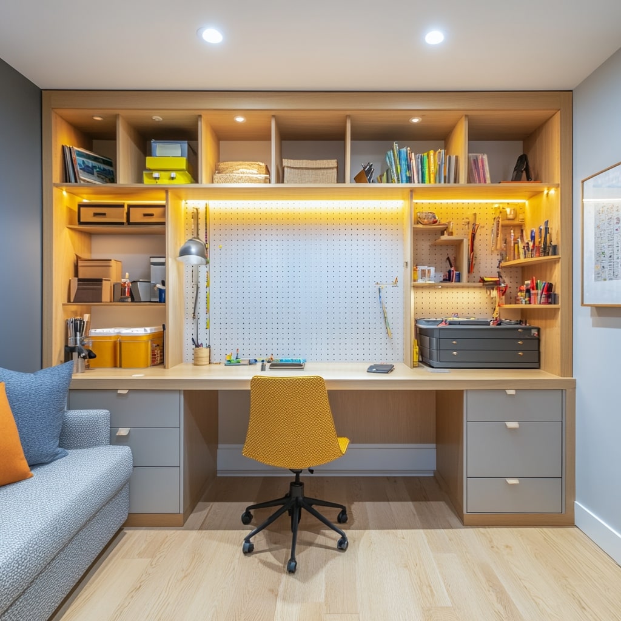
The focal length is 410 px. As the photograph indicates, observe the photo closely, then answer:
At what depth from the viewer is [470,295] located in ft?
9.59

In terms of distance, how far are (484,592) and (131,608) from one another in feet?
4.93

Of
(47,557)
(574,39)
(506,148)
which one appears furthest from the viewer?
(506,148)

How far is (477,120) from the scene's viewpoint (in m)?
2.59

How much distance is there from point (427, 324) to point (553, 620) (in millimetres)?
1593

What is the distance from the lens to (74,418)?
2.16 metres

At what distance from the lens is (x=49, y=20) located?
1844 mm

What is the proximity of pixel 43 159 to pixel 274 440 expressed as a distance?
217 centimetres

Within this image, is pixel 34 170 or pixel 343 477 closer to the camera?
pixel 34 170

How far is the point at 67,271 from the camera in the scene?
2.65 metres

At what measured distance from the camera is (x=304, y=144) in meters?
2.98

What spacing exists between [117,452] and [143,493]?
1.15 feet

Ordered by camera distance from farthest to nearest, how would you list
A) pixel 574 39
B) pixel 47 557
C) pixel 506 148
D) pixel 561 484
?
pixel 506 148 → pixel 561 484 → pixel 574 39 → pixel 47 557

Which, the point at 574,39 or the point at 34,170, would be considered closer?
the point at 574,39

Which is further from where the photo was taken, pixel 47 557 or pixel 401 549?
pixel 401 549

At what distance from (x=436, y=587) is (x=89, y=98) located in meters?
3.20

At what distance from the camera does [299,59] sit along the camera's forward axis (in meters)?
2.14

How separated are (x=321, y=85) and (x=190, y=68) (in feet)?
2.43

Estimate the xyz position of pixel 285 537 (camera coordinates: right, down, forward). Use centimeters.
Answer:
(-13, 122, 222)

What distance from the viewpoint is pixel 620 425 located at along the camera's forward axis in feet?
6.64

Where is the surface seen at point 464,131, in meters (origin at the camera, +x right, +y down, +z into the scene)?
(0.93, -1.09, 2.51)

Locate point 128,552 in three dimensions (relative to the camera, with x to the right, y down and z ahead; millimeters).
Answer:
(-919, 1226, 2086)

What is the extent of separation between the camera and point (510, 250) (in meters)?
2.89
